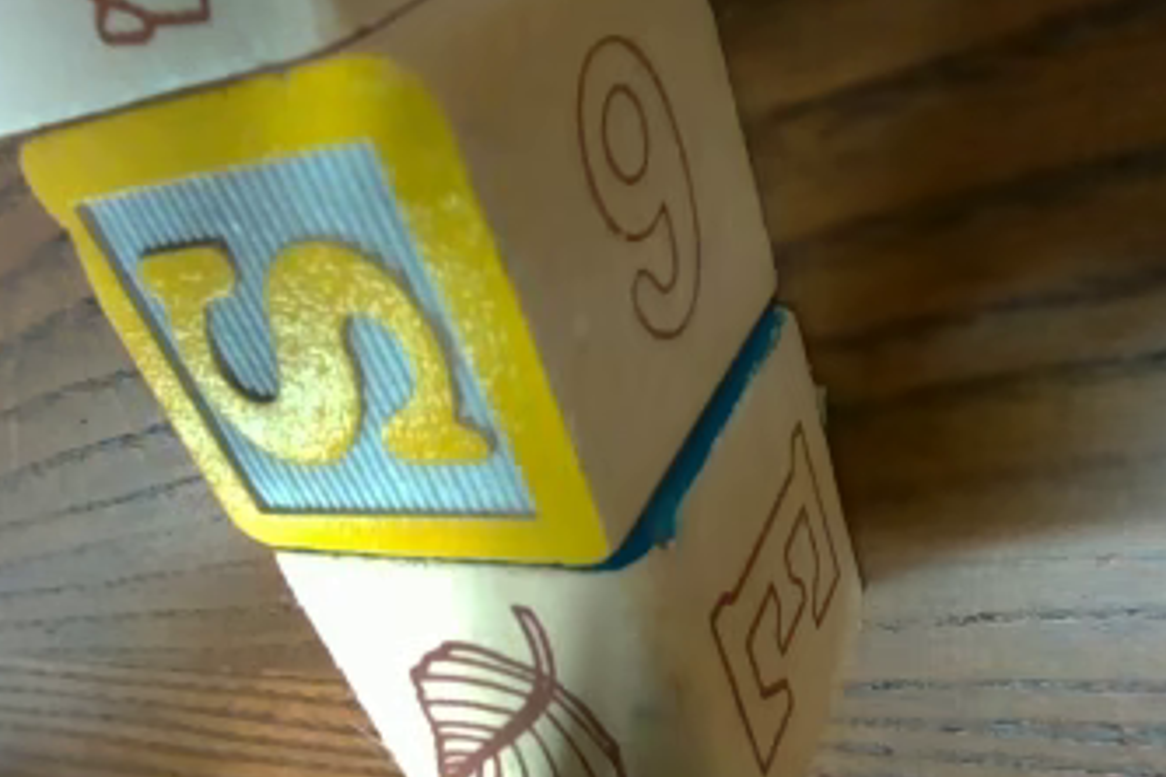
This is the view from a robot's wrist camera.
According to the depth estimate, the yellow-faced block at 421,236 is 5.5 cm from the camera.
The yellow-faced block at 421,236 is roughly 4.2 cm across.
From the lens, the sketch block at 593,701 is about 7.5 cm away.
